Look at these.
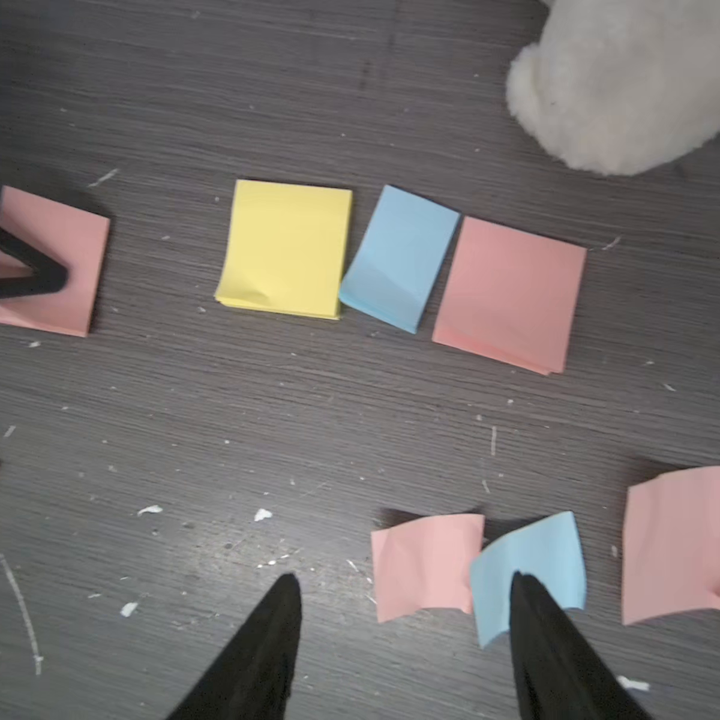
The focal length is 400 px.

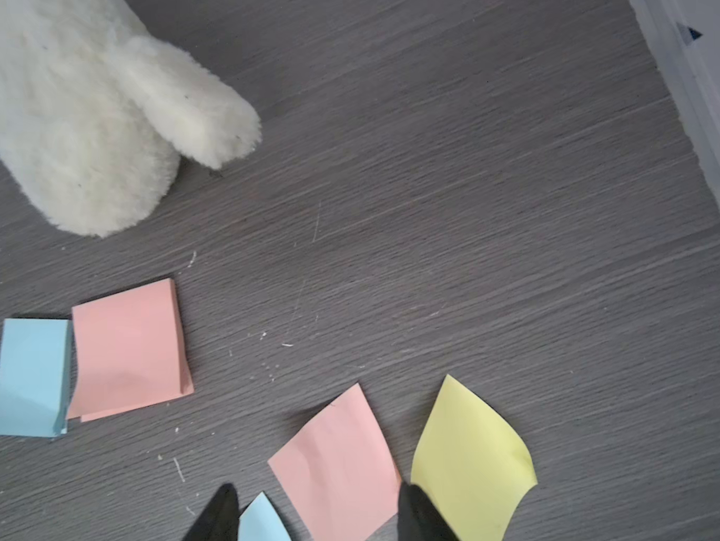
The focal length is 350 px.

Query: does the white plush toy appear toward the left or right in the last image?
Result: Left.
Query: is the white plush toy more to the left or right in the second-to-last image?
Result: Right.
